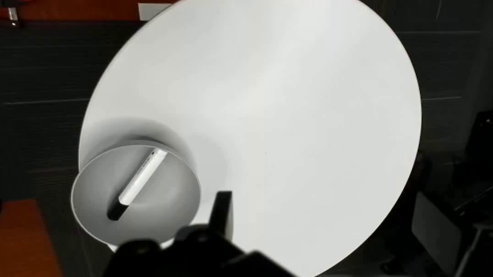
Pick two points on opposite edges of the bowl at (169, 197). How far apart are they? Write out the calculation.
Actual size ≈ 17.1 cm
Edge pixels: (71, 198), (200, 187)
Apparent size = √((200 - 71)² + (198 - 187)²) = 129 px
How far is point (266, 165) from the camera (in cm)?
58.7
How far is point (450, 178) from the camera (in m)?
1.742
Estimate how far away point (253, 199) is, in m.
0.615
